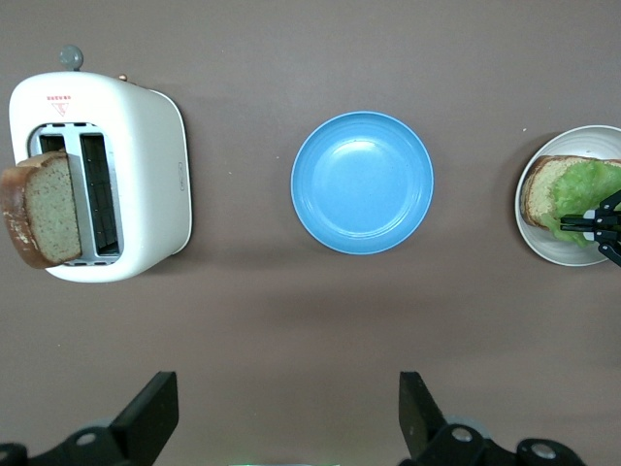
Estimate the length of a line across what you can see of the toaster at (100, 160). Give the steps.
Physical size ≈ 21.8 cm
Edge pixels: (90, 72), (114, 281)
Size in pixels = √((114 - 90)² + (281 - 72)²) = 210 px
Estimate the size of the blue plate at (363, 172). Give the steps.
Physical size ≈ 19.9 cm
Edge pixels: (291, 183), (433, 183)
Size in pixels = 433 - 291 = 142 px
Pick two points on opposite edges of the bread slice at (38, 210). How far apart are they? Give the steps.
Physical size ≈ 10.3 cm
Edge pixels: (31, 157), (47, 266)
Size in pixels = √((47 - 31)² + (266 - 157)²) = 110 px
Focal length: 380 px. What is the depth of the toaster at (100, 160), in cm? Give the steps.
Distance from the camera = focal length · physical size / size in pixels = 380 · 21.8 / 210 = 39.4 cm
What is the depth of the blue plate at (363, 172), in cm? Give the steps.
Distance from the camera = focal length · physical size / size in pixels = 380 · 19.9 / 142 = 53.3 cm
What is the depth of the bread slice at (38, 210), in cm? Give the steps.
Distance from the camera = focal length · physical size / size in pixels = 380 · 10.3 / 110 = 35.6 cm
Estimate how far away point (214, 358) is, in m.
0.61
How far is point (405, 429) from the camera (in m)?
0.14
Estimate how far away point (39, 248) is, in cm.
34.3
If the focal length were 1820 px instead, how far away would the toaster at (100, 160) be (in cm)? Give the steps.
Distance from the camera = focal length · physical size / size in pixels = 1820 · 21.8 / 210 = 188.9 cm
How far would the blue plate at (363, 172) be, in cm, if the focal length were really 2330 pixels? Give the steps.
Distance from the camera = focal length · physical size / size in pixels = 2330 · 19.9 / 142 = 326.5 cm
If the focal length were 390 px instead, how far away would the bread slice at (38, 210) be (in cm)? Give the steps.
Distance from the camera = focal length · physical size / size in pixels = 390 · 10.3 / 110 = 36.5 cm
